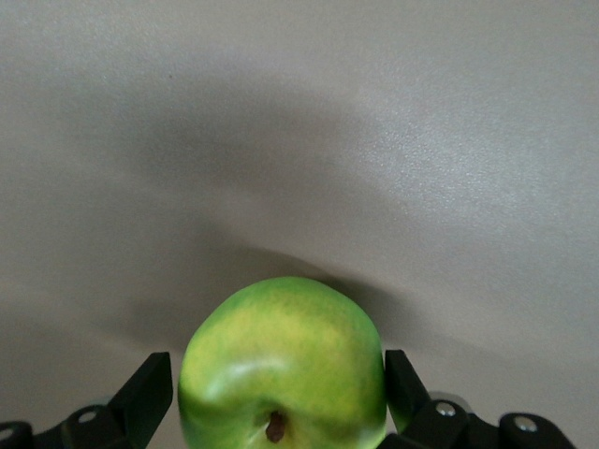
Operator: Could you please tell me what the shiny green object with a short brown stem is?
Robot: It is an apple.
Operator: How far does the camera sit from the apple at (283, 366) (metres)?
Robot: 0.116
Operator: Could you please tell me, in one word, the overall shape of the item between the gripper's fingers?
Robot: Round
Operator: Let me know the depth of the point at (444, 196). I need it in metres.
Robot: 0.157
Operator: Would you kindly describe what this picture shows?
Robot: A green apple sits between the two black fingers of a gripper, against a plain grey surface with soft shadows.
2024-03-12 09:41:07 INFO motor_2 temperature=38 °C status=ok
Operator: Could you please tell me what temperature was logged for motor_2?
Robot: 38 °C
